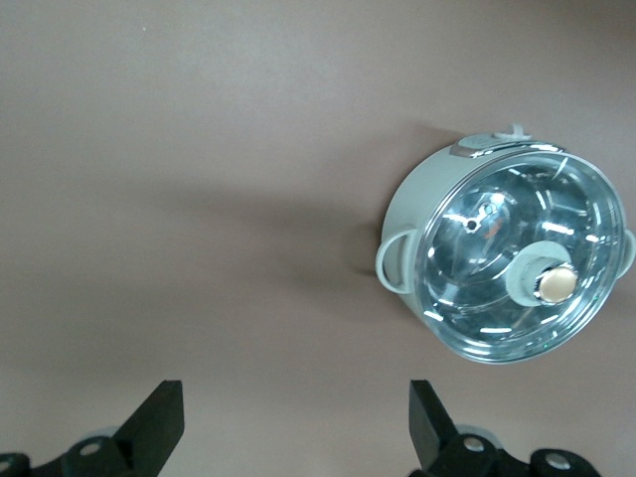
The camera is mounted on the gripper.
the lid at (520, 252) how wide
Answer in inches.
~9.4 in.
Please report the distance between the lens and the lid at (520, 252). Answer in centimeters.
~36.7 cm.
